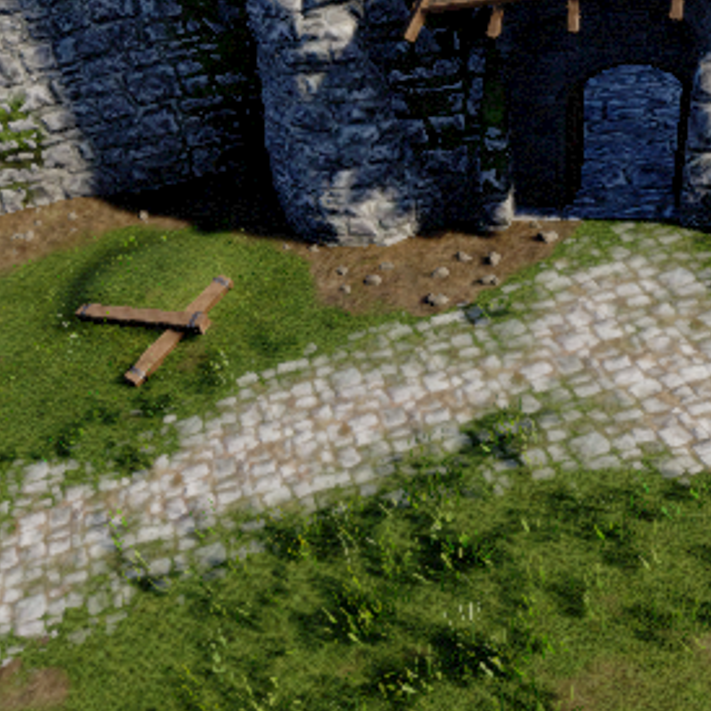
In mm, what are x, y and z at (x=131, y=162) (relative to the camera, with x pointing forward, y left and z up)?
(18999, 5338, 4508)

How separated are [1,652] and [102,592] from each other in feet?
5.33

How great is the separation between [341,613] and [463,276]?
708 cm

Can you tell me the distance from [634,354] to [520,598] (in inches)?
183

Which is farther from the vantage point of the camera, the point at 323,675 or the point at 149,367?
the point at 149,367

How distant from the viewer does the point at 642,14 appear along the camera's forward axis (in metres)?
14.0

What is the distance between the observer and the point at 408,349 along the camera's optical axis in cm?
1437

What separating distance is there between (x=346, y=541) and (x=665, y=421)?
4.72 m

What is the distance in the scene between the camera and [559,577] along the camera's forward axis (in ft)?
35.4

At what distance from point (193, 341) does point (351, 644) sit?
696 centimetres

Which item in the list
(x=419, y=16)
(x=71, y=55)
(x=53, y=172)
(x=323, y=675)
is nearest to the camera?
(x=323, y=675)

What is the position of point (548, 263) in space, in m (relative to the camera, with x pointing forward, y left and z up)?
(15.47, -3.23, 1.58)

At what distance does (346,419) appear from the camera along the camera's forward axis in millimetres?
13368

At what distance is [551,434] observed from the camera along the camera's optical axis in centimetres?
1253

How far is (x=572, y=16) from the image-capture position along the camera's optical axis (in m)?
12.8

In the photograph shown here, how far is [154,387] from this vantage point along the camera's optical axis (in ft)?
48.1

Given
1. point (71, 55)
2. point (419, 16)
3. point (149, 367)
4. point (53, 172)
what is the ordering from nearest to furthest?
1. point (419, 16)
2. point (149, 367)
3. point (71, 55)
4. point (53, 172)

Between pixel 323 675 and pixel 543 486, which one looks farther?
pixel 543 486

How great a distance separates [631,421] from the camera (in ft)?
41.0

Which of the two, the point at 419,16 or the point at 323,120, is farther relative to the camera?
the point at 323,120

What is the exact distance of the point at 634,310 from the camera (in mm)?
14217

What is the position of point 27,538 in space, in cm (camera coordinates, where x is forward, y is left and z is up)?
(1244, 525, -293)

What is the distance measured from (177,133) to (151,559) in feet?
34.6
